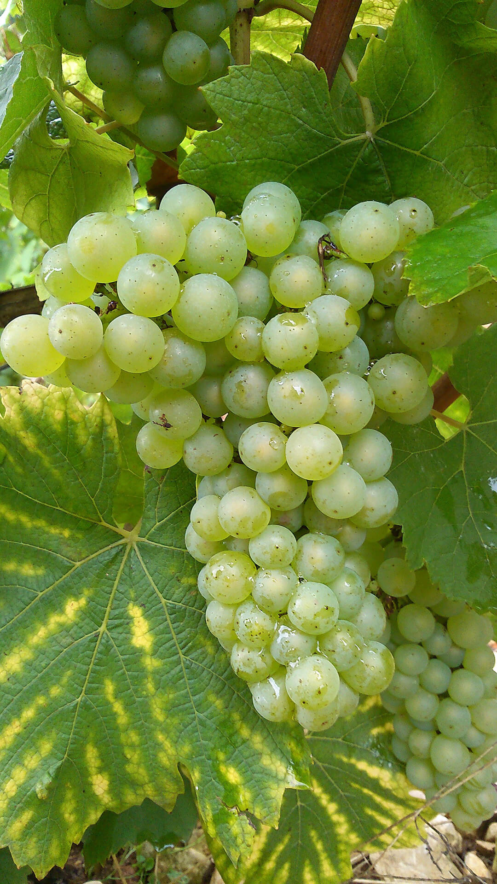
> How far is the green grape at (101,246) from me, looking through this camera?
0.152 meters.
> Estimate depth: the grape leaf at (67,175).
0.209 meters.
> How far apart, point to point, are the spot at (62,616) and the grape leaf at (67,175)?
0.122 meters.
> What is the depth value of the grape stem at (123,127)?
0.216 meters.
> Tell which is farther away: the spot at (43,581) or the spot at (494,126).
The spot at (43,581).
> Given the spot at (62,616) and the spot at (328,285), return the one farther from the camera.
The spot at (62,616).
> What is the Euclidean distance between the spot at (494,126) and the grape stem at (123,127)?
0.100 meters.
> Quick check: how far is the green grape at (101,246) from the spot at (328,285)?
0.050 meters.
